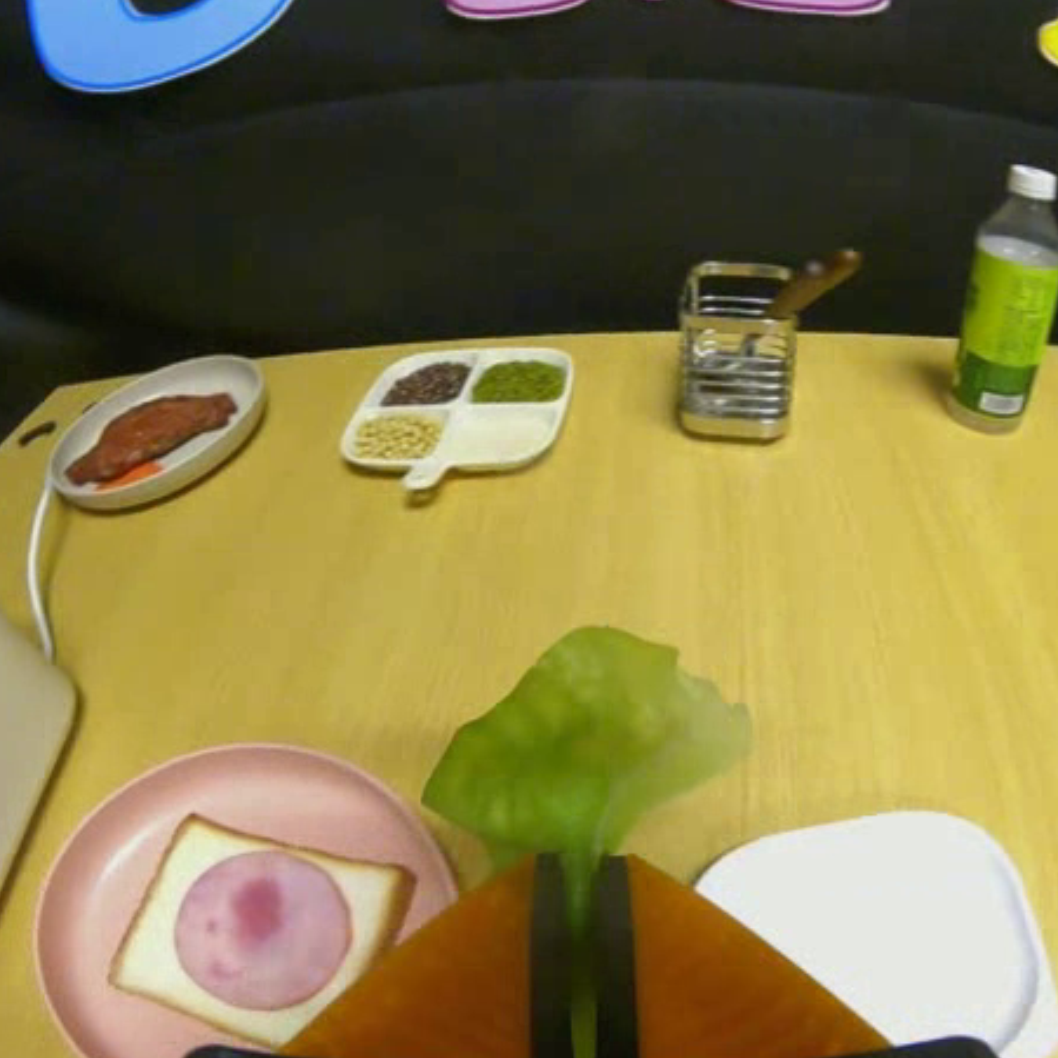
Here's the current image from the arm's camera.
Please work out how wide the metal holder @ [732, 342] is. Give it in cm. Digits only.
7.5
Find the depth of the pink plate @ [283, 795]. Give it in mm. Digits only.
307
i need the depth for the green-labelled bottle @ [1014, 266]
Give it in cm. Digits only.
40.0
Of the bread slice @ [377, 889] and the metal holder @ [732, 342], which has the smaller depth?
bread slice
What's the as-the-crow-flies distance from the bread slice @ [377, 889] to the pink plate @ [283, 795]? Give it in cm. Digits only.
7.0
